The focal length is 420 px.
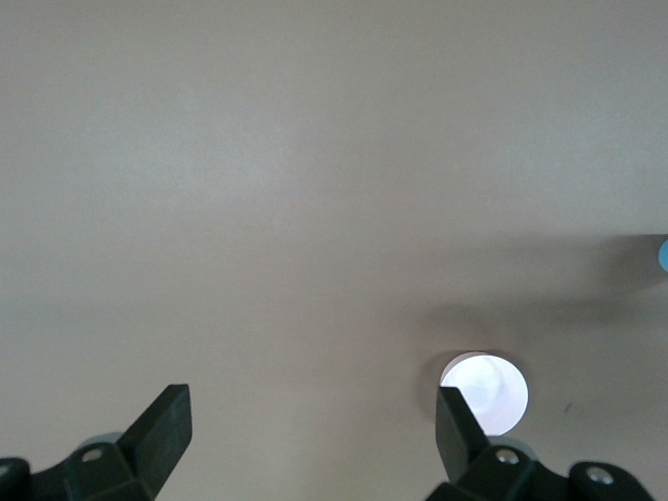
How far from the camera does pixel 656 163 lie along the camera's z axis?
0.55 metres

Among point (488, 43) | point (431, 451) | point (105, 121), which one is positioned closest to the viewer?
point (488, 43)

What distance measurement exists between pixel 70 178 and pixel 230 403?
39.4 centimetres

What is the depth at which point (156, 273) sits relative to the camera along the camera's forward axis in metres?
0.60

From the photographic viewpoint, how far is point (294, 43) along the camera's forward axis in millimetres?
549

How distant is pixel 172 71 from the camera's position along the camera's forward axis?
0.56 metres

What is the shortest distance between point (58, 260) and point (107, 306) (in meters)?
0.10

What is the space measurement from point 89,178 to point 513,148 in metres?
0.58

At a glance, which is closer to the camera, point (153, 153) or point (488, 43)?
point (488, 43)

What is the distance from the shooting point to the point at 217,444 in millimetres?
627

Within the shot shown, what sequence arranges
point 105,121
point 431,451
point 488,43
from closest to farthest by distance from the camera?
point 488,43 → point 105,121 → point 431,451

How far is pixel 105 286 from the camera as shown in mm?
604

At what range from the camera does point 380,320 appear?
591 millimetres

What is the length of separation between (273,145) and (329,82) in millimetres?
112

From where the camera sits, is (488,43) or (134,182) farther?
(134,182)

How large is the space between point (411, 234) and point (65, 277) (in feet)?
1.64

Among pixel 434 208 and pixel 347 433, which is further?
pixel 347 433

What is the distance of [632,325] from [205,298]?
60.6 cm

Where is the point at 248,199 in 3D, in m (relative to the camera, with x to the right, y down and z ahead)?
(-0.118, -0.070, 0.578)

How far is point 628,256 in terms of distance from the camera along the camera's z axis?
563mm

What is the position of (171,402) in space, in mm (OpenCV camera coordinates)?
(-53, 49, 135)

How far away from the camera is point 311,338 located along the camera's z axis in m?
0.60

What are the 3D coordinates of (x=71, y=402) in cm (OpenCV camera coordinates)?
(-39.6, 23.0, 62.9)
